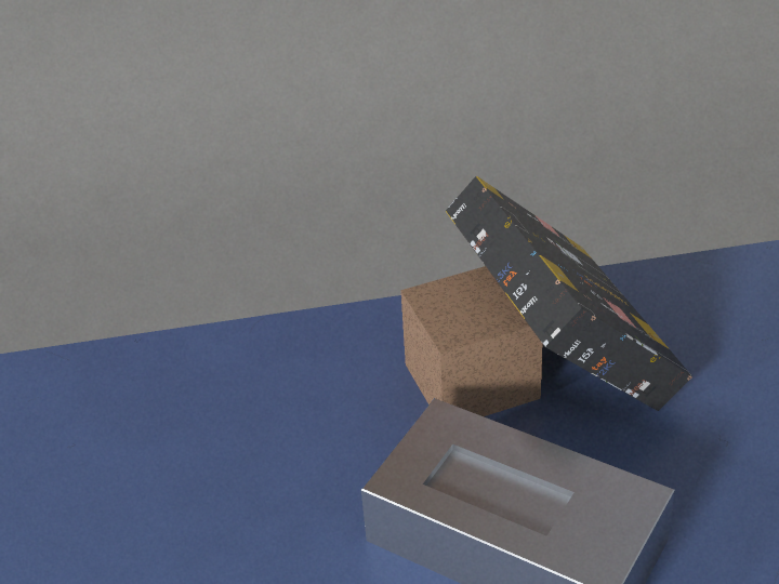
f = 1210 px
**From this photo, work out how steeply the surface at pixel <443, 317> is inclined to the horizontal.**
About 0°.

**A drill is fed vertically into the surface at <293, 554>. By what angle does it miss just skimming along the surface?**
About 90°.

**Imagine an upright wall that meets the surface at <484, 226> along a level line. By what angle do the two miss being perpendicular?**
About 44°.

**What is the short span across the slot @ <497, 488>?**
About 1 inch.

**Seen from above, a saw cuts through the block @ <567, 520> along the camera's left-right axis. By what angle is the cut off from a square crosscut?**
About 56°.

